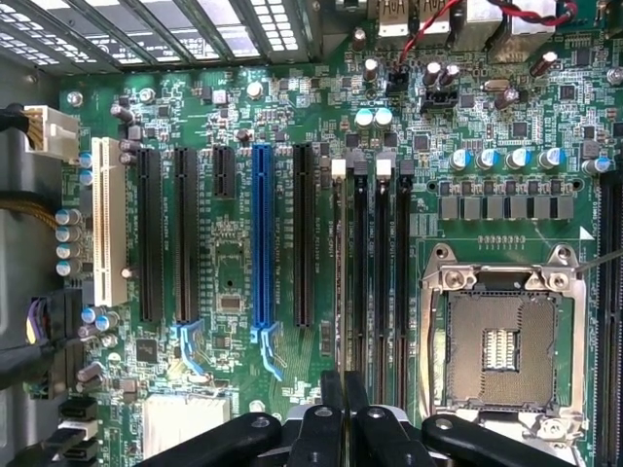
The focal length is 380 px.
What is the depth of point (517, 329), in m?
0.184
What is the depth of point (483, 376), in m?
0.186
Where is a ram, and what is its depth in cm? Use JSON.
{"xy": [340, 273], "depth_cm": 19.0}
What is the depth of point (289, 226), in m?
0.197
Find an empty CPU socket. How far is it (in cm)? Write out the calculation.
Pixel: (501, 344)
Endpoints: (500, 407), (502, 292)
Apparent size = sqrt((502 - 500)**2 + (407 - 292)**2) = 115 px
Real size ~ 5.6 cm
Distance from the camera = focal length * real size / apparent size = 380 * 5.6 / 115 = 18.5 cm
